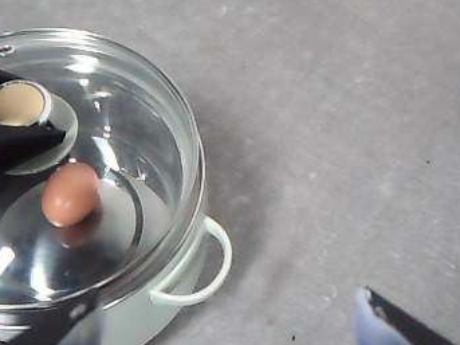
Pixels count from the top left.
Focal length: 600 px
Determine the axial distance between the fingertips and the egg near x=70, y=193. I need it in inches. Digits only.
13.2

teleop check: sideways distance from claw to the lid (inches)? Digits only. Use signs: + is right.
-3.4

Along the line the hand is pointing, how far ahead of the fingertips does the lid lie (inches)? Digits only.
14.8

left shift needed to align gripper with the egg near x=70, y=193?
yes

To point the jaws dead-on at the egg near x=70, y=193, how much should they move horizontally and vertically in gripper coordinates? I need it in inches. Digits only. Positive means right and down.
-5.1, 4.3

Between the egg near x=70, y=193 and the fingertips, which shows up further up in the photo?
the egg near x=70, y=193

